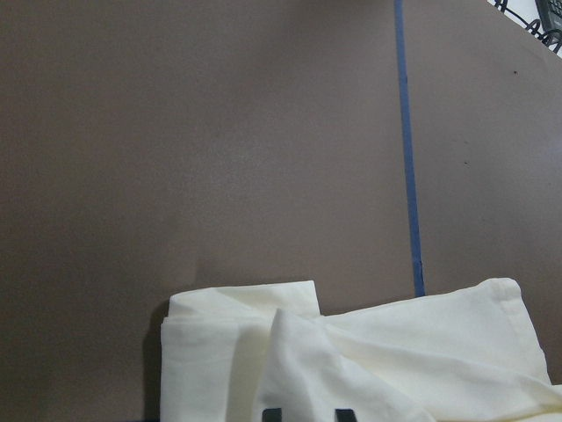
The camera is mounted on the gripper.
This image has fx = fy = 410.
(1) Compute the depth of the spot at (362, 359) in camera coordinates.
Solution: 228 mm
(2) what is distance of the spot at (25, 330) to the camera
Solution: 155 mm
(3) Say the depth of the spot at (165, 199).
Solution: 197 mm
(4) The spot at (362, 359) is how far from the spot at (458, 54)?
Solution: 306 mm
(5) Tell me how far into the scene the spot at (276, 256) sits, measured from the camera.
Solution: 222 mm
